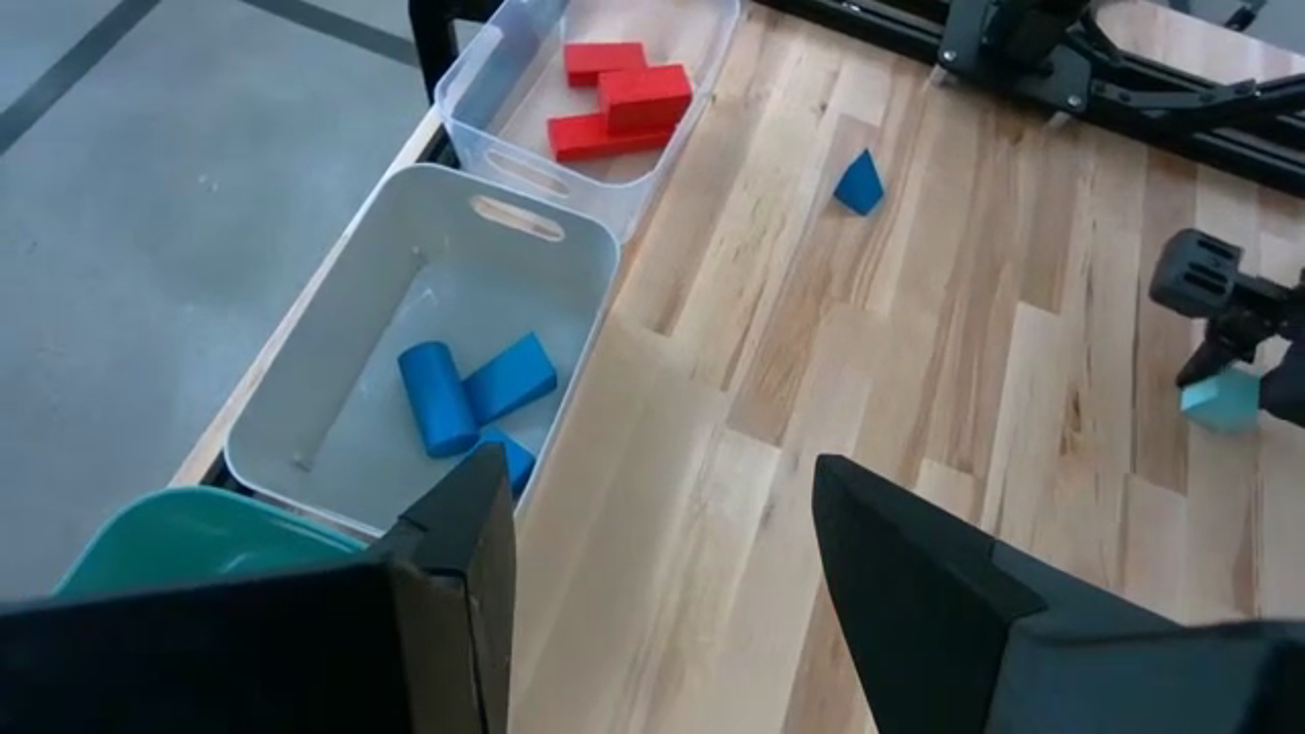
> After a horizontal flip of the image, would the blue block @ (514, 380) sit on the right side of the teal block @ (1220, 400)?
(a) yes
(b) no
(a) yes
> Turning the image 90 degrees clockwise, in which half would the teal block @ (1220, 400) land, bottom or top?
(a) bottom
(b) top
(a) bottom
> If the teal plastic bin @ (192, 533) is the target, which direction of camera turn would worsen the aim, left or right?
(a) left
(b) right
(b) right
